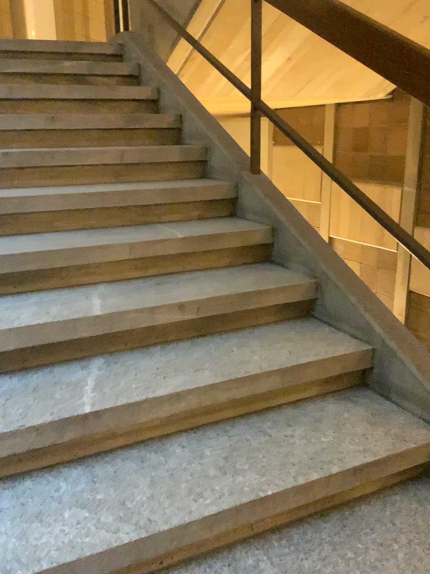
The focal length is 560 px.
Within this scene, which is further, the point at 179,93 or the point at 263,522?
the point at 179,93

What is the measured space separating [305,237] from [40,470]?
1275 millimetres

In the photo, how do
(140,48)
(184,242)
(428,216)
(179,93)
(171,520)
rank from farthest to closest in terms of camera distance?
(428,216), (140,48), (179,93), (184,242), (171,520)

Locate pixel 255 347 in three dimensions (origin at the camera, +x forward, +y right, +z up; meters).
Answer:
(1.84, 0.13, -0.20)

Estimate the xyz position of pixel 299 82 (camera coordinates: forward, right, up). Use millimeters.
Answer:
(4279, 647, 1556)

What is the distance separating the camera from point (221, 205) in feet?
8.43

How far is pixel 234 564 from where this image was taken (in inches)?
51.6

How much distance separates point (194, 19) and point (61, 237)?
193cm

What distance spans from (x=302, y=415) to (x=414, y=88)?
1007 mm

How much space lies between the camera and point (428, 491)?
1.59m

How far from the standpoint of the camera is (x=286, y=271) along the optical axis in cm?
220

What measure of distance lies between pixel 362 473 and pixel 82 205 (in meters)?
1.50

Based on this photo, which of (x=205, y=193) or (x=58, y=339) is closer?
(x=58, y=339)

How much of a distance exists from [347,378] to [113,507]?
35.3 inches

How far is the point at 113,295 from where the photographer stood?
1.90 m

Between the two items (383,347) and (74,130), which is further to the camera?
(74,130)

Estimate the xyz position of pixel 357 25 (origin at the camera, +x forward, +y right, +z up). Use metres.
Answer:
(1.76, 0.45, 0.82)

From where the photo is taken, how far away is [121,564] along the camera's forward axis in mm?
1239

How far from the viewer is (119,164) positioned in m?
2.64

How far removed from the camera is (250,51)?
9.34ft

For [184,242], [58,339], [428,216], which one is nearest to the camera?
[58,339]

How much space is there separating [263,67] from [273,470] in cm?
319

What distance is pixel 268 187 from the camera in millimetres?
2457
